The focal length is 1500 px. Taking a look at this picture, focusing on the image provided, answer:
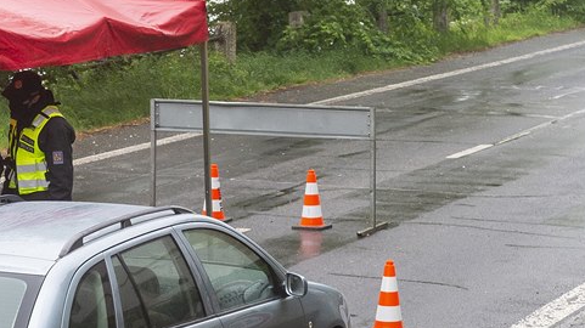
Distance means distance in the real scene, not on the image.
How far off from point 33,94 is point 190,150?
860 cm

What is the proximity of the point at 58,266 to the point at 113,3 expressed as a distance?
512 centimetres

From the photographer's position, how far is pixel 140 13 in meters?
11.0

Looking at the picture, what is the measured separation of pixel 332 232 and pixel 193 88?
9.32 m

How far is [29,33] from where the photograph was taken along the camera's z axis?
9.57 m

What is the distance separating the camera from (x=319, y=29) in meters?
27.2

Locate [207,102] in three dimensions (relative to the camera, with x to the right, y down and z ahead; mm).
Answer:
(-688, -496, 12094)

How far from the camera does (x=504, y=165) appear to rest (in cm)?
1763

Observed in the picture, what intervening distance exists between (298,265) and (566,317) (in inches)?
98.2

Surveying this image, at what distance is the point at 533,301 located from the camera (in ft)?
37.5

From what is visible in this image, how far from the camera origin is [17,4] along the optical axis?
33.2 ft

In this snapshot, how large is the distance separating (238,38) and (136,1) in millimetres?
16533

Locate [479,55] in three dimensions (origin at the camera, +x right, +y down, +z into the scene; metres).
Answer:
(3.73, -2.17, 30.21)

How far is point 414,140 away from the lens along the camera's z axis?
1947 cm

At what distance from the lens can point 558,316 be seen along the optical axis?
10965 millimetres

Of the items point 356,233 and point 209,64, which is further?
point 209,64

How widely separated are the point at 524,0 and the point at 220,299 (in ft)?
103

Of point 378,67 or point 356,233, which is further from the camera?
point 378,67

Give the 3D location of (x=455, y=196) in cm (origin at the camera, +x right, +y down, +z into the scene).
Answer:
(170, 34, 1573)

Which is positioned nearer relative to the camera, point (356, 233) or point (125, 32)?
point (125, 32)

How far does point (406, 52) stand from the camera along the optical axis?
28164mm

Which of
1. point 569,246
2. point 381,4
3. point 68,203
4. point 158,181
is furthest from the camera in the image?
point 381,4

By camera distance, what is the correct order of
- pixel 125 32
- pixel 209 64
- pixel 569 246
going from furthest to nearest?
pixel 209 64
pixel 569 246
pixel 125 32
